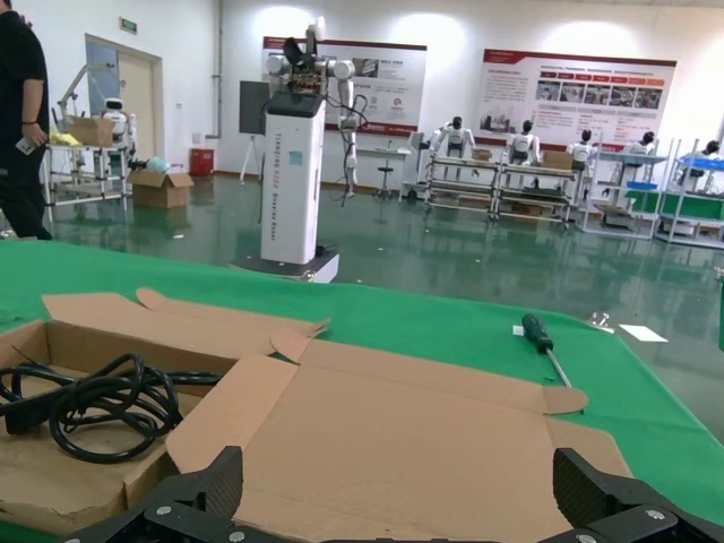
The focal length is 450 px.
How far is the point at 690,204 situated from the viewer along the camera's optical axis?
5.157 m

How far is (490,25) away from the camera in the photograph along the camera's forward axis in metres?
6.007

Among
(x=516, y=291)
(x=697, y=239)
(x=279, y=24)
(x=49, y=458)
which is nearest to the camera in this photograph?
(x=49, y=458)

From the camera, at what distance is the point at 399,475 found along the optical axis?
1.032 feet

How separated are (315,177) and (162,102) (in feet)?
15.692

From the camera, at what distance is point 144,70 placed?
5891 millimetres

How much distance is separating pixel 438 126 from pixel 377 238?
8.902 feet

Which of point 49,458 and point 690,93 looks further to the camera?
point 690,93

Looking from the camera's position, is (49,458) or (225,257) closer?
(49,458)

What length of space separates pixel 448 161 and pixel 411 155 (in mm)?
604

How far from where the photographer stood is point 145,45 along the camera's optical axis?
580.1cm

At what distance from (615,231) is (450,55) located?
3.280 metres

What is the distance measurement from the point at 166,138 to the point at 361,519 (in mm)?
6986

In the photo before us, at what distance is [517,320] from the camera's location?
734 millimetres

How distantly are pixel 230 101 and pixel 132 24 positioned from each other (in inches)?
61.95

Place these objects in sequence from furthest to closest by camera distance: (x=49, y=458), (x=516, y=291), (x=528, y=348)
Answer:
(x=516, y=291), (x=528, y=348), (x=49, y=458)

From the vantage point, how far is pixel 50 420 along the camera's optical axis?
1.164 ft

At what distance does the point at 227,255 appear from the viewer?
371.1 cm

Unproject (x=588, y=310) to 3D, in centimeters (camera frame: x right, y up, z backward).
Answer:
(164.8, -26.7, -323.9)

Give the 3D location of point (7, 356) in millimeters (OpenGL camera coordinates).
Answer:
(-352, -82, -432)

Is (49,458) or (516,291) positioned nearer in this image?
(49,458)

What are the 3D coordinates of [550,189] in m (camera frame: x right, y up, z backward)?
(2.525, 1.152, -6.000)

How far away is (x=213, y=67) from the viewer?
6767 millimetres
